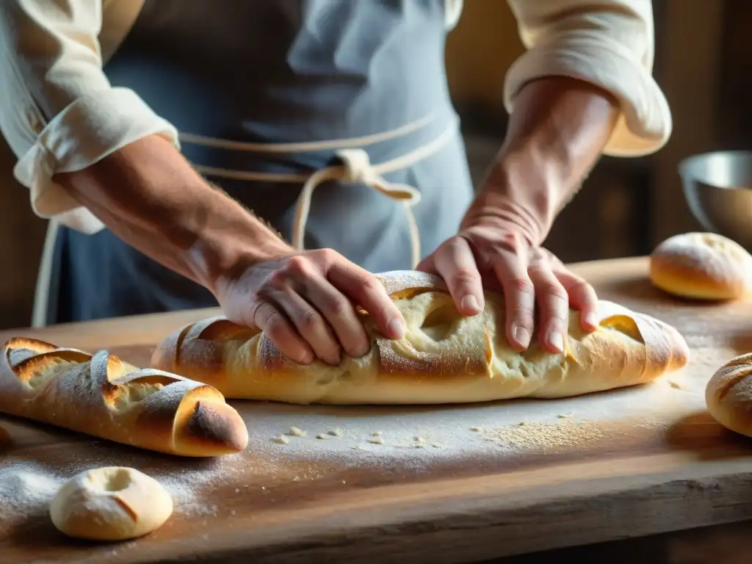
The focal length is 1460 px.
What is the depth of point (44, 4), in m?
1.388
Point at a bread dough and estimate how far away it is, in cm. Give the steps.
Position in the image: (430, 354)
Opposite edges: (152, 362), (686, 350)
Apparent size = sqrt((686 - 152)**2 + (362 - 350)**2) = 534 px
True size ~ 47.1 cm
Depth = focal length * true size / apparent size = 1460 * 47.1 / 534 = 128.8 cm
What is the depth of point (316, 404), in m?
1.281
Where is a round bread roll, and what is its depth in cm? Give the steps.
Position in the image: (110, 505)
Opposite edges: (50, 508), (171, 501)
Apparent size = sqrt((171 - 50)**2 + (508 - 501)**2) = 121 px
True size ~ 8.8 cm
Depth = focal length * true size / apparent size = 1460 * 8.8 / 121 = 106.2 cm
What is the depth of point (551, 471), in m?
1.143
